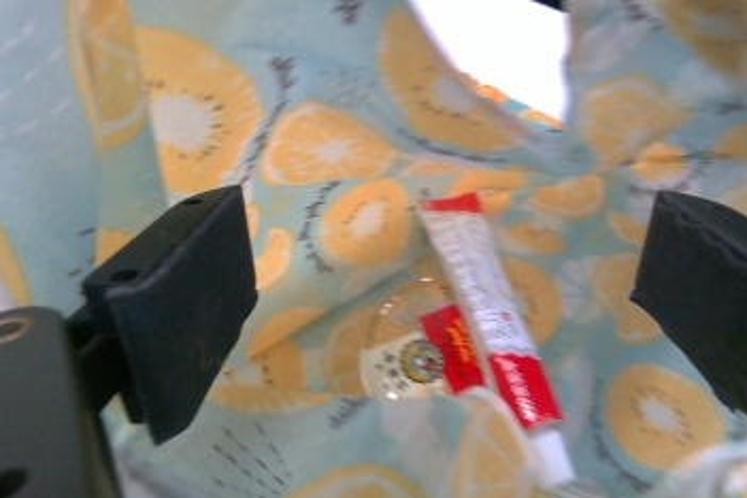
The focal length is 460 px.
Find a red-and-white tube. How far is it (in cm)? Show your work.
Pixel: (488, 320)
Edge pixels: (447, 199), (556, 483)
Size in the image = sqrt((556 - 447)^2 + (483 - 199)^2) = 304 px
True size: about 12.7 cm
Distance = focal length * true size / size in the image = 460 * 12.7 / 304 = 19.2 cm
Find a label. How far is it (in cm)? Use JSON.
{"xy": [403, 360], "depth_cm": 18.8}
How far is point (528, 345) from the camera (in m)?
0.177
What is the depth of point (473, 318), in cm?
18.3
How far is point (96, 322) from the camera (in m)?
0.065
